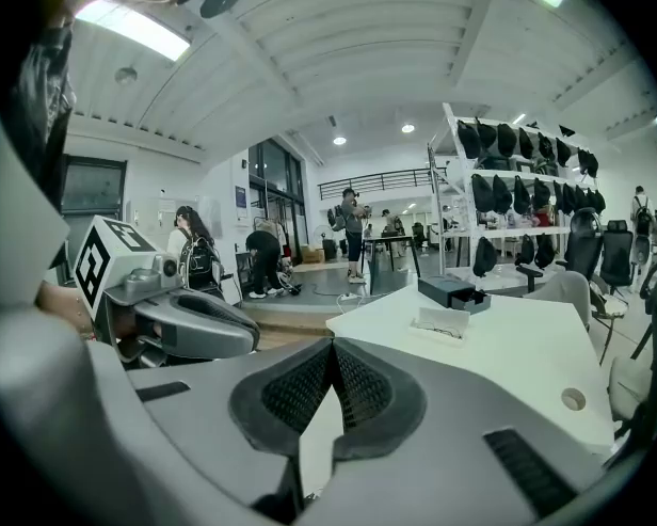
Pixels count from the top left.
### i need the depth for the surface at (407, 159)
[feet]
Approximately 17.6 feet.

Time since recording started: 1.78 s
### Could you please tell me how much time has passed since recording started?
1.78 s

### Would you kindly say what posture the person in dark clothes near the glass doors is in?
That person is bent over.

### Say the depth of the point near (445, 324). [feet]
It's roughly 1.4 feet from the lens.

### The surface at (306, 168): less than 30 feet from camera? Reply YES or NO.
YES.

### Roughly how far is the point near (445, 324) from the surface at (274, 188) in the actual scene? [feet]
Around 17.7 feet.

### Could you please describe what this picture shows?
A wide-angle view from a gripper shows a bright indoor workspace with a white table, office chairs, a tall white rack hung with dark items, and several people in the background.

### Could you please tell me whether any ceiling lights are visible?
Yes, there are.

